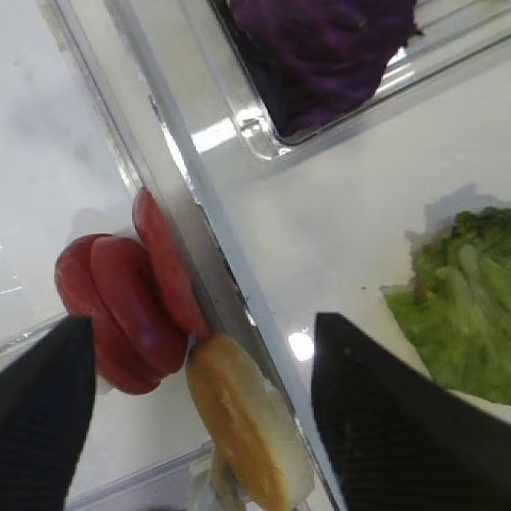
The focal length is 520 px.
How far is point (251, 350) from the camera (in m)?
0.290
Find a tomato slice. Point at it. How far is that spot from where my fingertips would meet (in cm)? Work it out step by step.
Where the fingertips would meet: at (204, 350), depth ≈ 12.1 cm
Tomato slice: at (121, 266), depth ≈ 23.6 cm
Ahead = object depth − fingertip depth = 23.6 − 12.1 = 11.5 cm
Right of the fingertips ≈ -3.7 cm
Down from the fingertips ≈ -1.2 cm
Straight-line distance = √(ahead² + right² + down²) = √(11.5² + (-3.7)² + (-1.2)²) = 12.1 cm
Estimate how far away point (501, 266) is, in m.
0.234
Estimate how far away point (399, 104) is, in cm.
27.4
